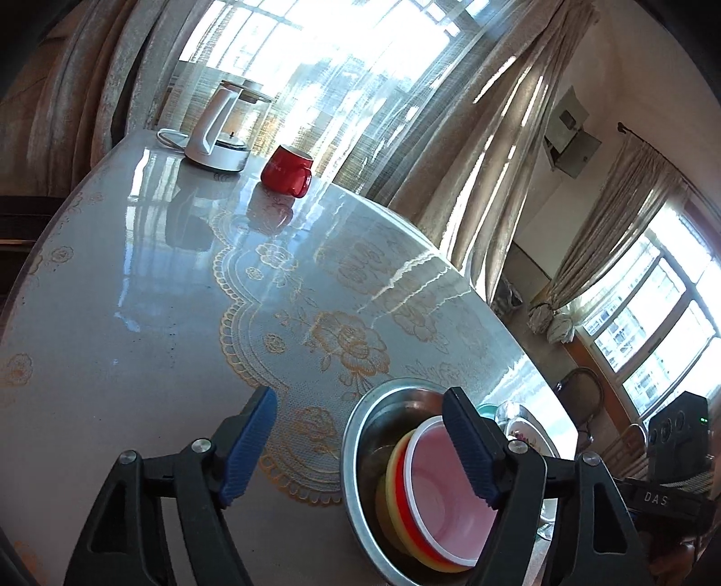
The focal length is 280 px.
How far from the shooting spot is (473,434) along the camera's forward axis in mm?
86

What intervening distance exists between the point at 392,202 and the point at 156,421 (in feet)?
3.873

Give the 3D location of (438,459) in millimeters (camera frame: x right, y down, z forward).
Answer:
(65, 118, 197)

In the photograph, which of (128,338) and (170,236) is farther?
(170,236)

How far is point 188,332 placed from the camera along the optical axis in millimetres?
185

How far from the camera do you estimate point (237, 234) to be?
1.035 ft

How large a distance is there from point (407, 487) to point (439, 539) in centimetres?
9.6

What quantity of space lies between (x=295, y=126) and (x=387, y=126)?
37.9cm

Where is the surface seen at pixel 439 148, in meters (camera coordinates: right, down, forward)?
(0.338, -0.694, 0.976)

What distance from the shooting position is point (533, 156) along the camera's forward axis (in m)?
1.084

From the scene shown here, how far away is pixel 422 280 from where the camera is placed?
581 mm

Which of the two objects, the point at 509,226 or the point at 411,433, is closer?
the point at 411,433

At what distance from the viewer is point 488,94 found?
81.2 centimetres

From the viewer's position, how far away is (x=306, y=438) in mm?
183

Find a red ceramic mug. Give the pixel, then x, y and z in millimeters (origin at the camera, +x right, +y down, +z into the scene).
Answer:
(287, 170), at (-131, -267, 455)

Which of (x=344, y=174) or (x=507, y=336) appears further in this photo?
(x=344, y=174)

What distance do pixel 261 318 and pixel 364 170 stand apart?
1.036m

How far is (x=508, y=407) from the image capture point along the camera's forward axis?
0.299 m
